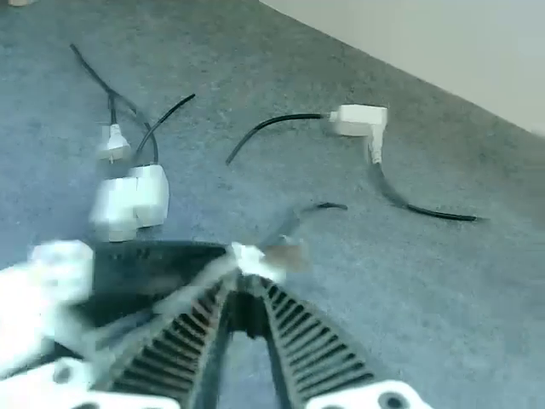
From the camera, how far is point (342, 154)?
0.370 metres

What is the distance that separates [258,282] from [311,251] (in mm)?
211

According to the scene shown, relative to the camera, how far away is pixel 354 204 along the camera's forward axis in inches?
13.55

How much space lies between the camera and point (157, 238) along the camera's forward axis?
313mm

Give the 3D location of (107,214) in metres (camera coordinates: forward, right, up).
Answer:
(0.310, -0.140, -0.008)

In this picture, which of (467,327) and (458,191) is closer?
(467,327)

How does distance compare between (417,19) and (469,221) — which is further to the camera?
(417,19)

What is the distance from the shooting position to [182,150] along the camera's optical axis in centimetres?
35.8

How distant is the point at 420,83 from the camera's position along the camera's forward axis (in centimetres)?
42.7

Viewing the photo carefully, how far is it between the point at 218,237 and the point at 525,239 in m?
0.270

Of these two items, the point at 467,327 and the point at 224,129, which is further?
the point at 224,129

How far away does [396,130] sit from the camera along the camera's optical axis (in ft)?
1.282

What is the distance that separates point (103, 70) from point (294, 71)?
0.655ft

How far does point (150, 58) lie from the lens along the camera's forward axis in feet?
1.358

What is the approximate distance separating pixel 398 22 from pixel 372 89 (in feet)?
0.278

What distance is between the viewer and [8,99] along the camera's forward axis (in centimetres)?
37.2

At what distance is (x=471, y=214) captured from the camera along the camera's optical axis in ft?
1.144

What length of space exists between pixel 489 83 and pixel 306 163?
0.232m

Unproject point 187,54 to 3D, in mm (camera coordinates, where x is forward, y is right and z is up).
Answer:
(421, -103, 163)

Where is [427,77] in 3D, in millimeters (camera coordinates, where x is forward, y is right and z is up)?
(456, 171, 150)

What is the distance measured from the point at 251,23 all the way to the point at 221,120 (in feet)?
0.505
